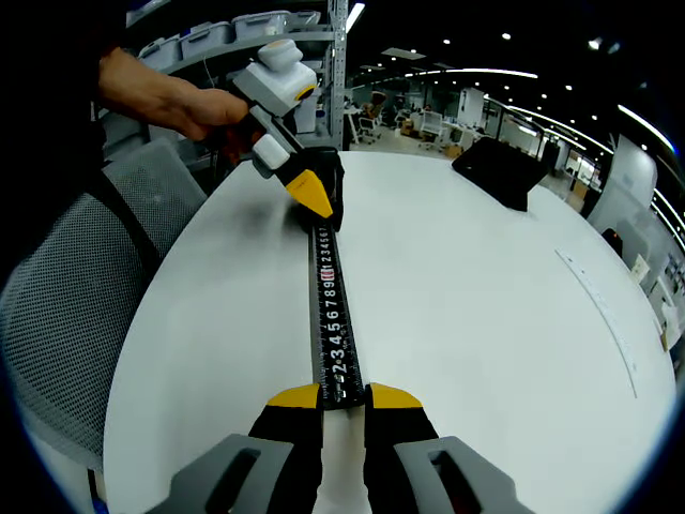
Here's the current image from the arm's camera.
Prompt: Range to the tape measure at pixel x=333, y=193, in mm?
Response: 228 mm, roughly.

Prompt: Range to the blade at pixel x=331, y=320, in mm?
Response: 145 mm, roughly.

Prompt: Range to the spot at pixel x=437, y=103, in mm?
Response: 3990 mm, roughly.

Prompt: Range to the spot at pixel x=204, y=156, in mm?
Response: 885 mm, roughly.

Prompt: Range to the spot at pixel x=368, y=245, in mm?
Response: 235 mm, roughly.

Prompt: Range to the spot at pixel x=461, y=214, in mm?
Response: 307 mm, roughly.

